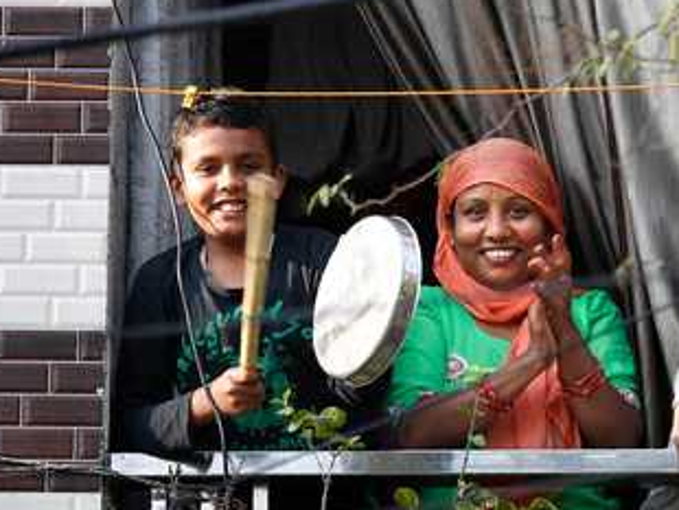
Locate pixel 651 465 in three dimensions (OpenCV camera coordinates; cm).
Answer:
(101, 68, 821)

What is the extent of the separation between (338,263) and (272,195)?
1.02 feet

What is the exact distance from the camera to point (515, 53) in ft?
28.8

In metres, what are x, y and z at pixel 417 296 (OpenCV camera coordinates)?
(0.24, 0.13, 7.97)

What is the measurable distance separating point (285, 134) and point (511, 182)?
0.86 meters

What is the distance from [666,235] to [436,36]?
3.53 feet

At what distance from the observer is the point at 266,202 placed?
802 cm

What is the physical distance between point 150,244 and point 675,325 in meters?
1.80

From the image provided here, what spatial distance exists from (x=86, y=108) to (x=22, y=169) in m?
0.29

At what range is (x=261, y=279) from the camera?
27.1 feet

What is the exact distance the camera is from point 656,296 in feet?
27.8

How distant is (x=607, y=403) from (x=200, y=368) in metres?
1.34

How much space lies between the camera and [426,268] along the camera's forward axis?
8.66 meters

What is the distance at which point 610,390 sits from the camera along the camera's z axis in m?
8.33

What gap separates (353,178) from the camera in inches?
351

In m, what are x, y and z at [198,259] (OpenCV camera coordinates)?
(-0.48, 0.01, 8.68)

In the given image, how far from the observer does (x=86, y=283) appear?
8358mm

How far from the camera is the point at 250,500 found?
8406mm
